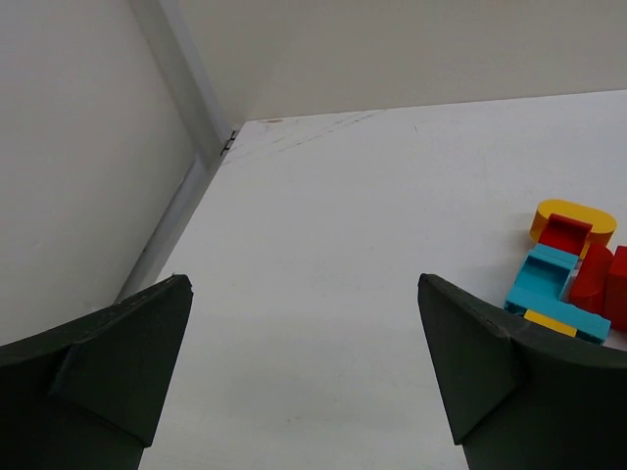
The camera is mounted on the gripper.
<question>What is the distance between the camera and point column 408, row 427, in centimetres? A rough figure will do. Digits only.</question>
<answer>29</answer>
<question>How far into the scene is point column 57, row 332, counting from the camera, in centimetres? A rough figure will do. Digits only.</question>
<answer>9</answer>
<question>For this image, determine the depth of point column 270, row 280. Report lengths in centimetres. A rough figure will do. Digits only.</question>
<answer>41</answer>
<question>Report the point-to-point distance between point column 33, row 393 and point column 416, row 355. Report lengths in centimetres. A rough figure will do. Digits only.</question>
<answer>30</answer>
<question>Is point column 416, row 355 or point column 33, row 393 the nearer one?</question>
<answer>point column 33, row 393</answer>
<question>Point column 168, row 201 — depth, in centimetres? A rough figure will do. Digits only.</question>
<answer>65</answer>
